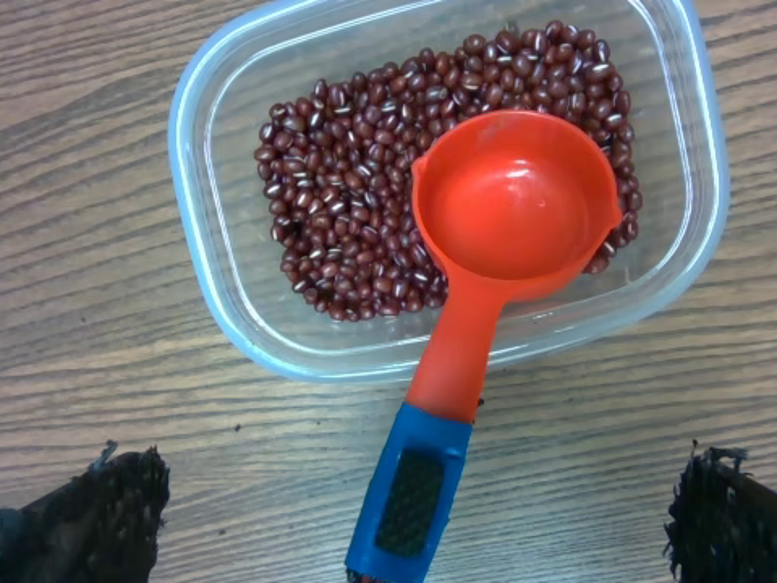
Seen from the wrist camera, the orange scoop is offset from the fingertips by 3.1 cm to the right.
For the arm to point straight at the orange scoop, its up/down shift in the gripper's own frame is 2.5 cm up.
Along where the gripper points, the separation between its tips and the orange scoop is 11.2 cm.
